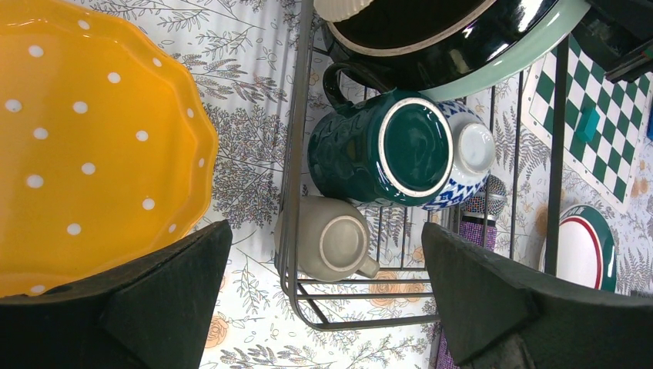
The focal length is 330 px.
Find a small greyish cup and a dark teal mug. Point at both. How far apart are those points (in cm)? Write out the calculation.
Small greyish cup: at (331, 242), depth ≈ 23.2 cm
Dark teal mug: at (370, 146), depth ≈ 21.4 cm
Offset across the image ≈ 7.0 cm
Depth offset = 23.2 - 21.4 = 1.8 cm
Distance = sqrt(offset across the image^2 + depth offset^2) = sqrt(7.0^2 + 1.8^2) = 7.2 cm
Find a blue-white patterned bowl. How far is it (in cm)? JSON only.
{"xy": [466, 161], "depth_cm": 29.7}
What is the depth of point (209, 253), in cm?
12.4
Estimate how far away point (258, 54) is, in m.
0.29
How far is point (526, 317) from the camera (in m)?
0.07
